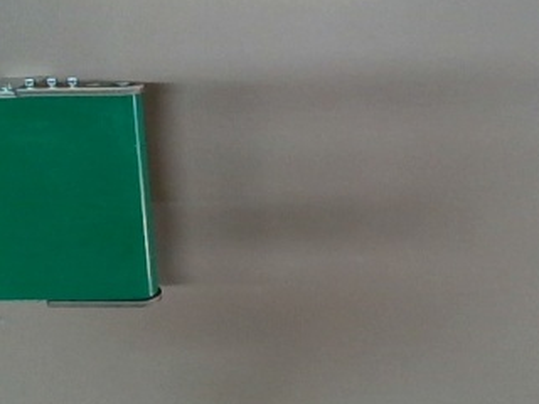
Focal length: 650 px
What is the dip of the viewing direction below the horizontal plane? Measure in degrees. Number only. 69
